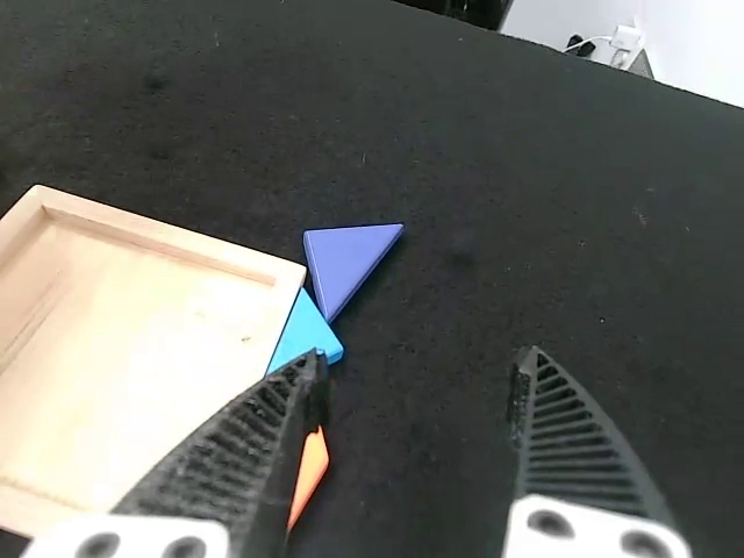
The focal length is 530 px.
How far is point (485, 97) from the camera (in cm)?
31.9
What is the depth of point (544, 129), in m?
0.309
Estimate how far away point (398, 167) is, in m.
0.271
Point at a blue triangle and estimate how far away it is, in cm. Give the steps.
Position in the image: (305, 337)
Endpoints: (284, 330), (342, 354)
Apparent span = √((342 - 284)² + (354 - 330)²) = 63 px
Physical span ≈ 2.4 cm
Depth = focal length × physical span / apparent span = 530 × 2.4 / 63 = 20.2 cm
